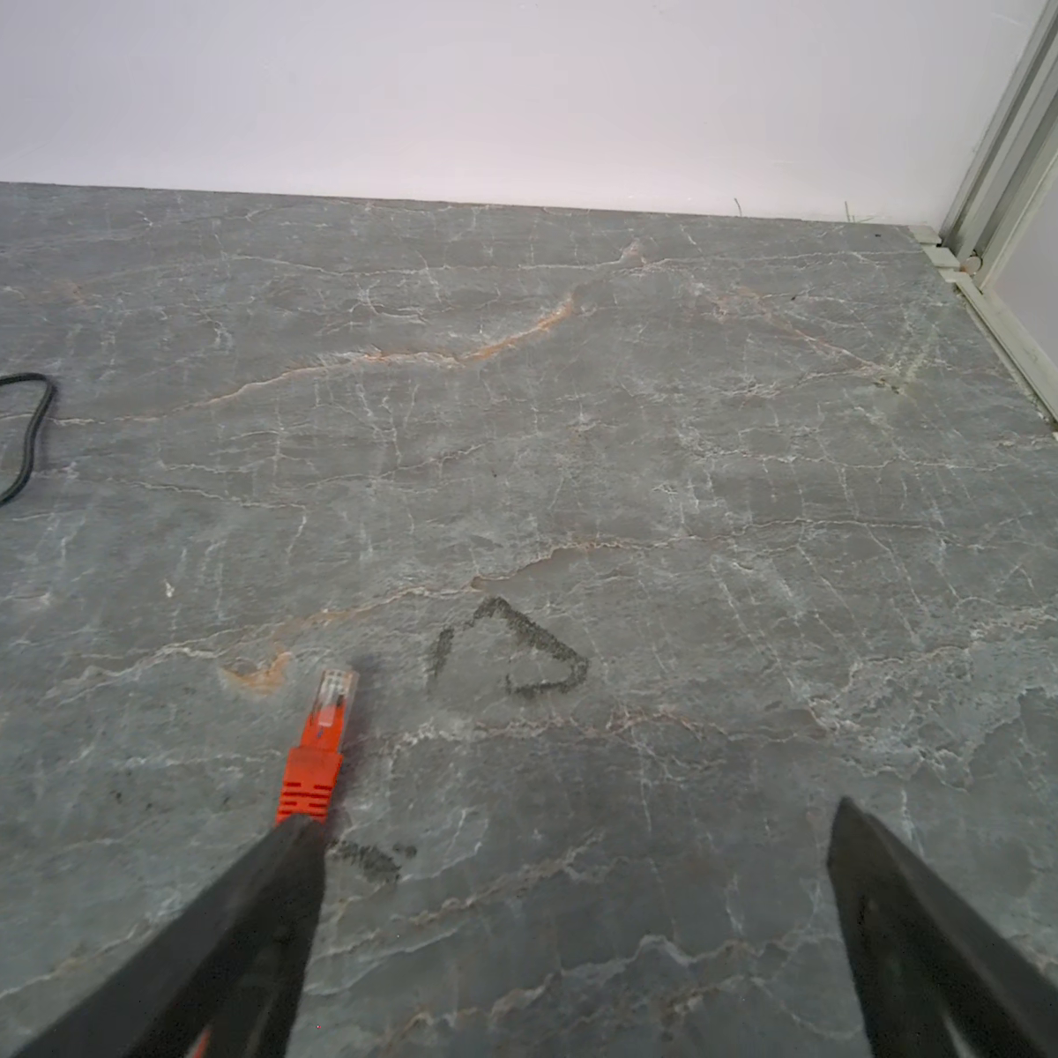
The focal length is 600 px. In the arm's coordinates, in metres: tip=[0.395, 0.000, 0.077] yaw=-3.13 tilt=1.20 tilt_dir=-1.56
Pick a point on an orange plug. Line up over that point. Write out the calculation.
Orange plug: pixel (312, 762)
Spot straight below the gripper: (566, 928)
Offset right in the picture ≈ -0.067 m
Offset up in the picture ≈ 0.033 m
Picture right, in the arm's axes = (cos(yaw), sin(yaw)) = (cos(-3.13), sin(-3.13)) = (-1.000, -0.012)
Picture up, in the arm's axes = (-sin(yaw), cos(yaw)) = (0.012, -1.000)
Move = offset right × picture right + offset up × picture up = -0.067 × (-1.000, -0.012) + 0.033 × (0.012, -1.000) = (0.067, -0.032) m
New position = tip + move = (0.395, 0.000) + (0.067, -0.032) = (0.462, -0.032) m
Distance to move = √(0.067² + (-0.032)²) = 0.074 m
Lined up to begin with (within 0.02 m)? 0.074 ≥ 0.02, so no
